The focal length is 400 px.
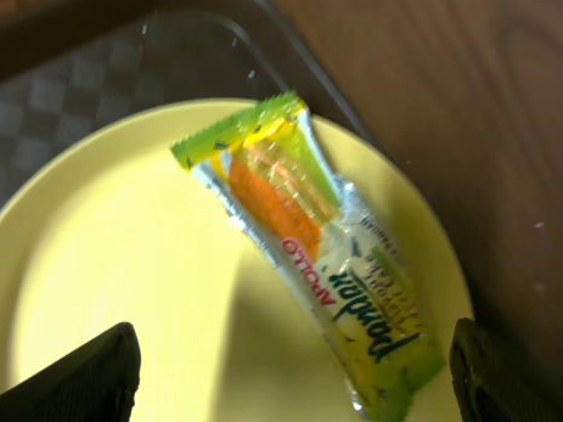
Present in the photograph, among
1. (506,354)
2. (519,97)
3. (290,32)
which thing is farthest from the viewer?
(519,97)

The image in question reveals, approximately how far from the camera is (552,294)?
202 millimetres

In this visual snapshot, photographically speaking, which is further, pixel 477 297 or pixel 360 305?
pixel 477 297

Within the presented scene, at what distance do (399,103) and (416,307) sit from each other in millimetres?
101

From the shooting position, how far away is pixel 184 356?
0.15 m

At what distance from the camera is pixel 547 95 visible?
22.6 cm

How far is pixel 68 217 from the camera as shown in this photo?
14.4 centimetres

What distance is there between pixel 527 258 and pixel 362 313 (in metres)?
0.11

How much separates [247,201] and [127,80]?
2.90 inches

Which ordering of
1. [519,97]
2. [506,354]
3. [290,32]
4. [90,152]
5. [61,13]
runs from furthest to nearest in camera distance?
[519,97]
[290,32]
[61,13]
[90,152]
[506,354]

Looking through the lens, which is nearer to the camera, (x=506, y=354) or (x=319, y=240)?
(x=506, y=354)

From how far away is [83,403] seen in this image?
0.07 metres

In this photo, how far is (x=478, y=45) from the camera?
219 millimetres

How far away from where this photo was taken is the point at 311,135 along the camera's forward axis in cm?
15.4

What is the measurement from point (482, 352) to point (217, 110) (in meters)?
0.12

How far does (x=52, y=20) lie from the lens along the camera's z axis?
0.16 meters

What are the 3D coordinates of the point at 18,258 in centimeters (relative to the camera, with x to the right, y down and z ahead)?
(-8.9, 1.6, 13.4)

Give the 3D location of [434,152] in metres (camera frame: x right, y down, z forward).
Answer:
(0.078, -0.030, 0.199)

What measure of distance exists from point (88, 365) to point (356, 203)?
10.9 centimetres

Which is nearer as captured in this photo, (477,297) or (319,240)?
(319,240)

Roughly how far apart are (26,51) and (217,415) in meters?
0.16

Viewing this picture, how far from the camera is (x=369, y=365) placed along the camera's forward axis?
0.15 meters

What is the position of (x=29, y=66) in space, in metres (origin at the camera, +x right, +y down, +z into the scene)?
(-0.099, -0.057, 0.156)
